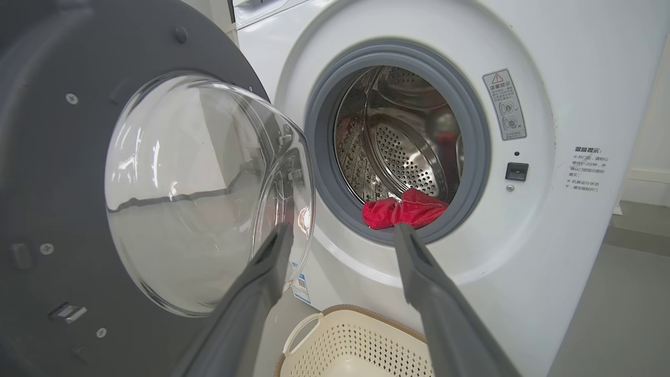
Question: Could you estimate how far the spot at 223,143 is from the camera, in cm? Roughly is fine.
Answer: 27 centimetres

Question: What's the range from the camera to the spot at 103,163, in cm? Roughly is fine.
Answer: 18 centimetres

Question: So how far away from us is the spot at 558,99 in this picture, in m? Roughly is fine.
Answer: 0.25 metres

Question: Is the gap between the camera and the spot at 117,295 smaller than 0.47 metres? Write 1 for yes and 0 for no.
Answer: 1

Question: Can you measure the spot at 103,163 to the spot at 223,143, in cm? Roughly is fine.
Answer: 10 centimetres

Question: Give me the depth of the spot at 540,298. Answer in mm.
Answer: 323 millimetres

